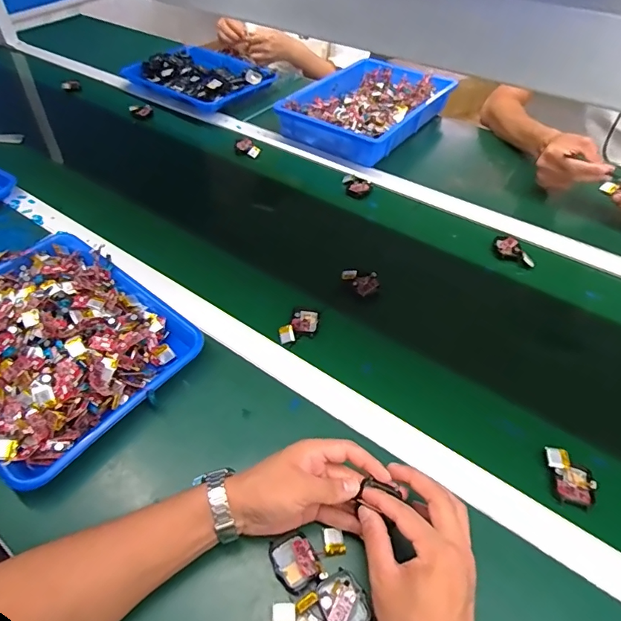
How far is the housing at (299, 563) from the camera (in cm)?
40.4
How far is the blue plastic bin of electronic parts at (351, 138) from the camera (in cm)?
97.2
